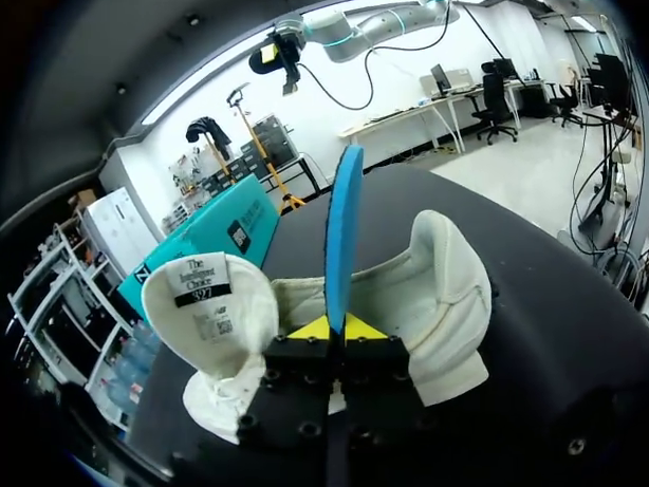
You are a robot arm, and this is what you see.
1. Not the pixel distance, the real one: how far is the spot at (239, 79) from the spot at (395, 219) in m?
Roughly 3.25 meters
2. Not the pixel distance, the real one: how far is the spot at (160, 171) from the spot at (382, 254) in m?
Roughly 4.03 meters
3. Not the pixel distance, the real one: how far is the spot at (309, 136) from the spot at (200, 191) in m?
Roughly 1.85 meters
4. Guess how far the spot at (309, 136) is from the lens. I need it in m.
Roughly 2.77 meters
